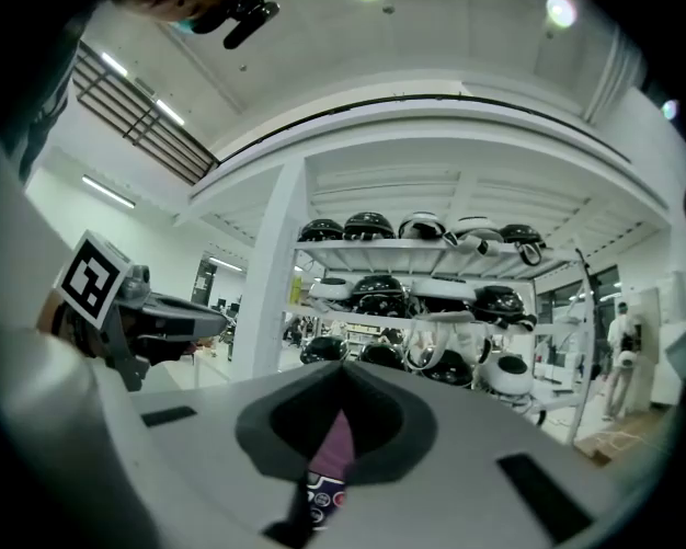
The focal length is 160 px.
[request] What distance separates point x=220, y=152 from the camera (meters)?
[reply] 3.511 meters.
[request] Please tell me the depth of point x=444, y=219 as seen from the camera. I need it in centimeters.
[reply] 207.2 centimeters.
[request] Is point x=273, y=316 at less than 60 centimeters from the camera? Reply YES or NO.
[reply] NO.
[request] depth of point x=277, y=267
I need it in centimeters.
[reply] 102.4 centimeters.
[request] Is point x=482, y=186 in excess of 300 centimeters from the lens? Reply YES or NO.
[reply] NO.
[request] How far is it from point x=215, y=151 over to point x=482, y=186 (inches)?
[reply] 245.1 inches.
